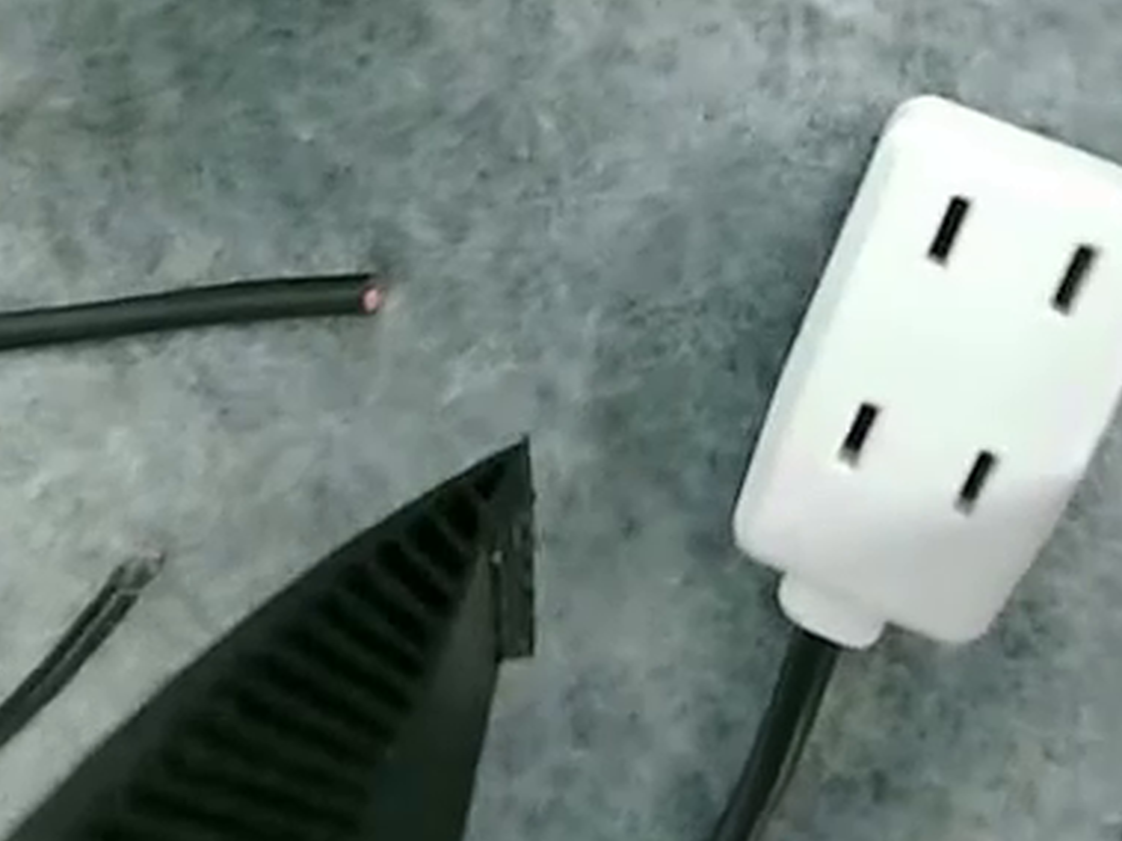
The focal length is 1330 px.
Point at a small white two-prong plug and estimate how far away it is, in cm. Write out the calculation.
Position in the image: (1005, 273)
Opposite edges: (847, 643), (1058, 144)
Span in the image = sqrt((1058 - 847)^2 + (643 - 144)^2) = 542 px
True span: about 5.4 cm
Depth = focal length * true span / span in the image = 1330 * 5.4 / 542 = 13.3 cm
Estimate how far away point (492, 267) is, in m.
0.154
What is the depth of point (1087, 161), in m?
0.124
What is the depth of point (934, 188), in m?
0.121
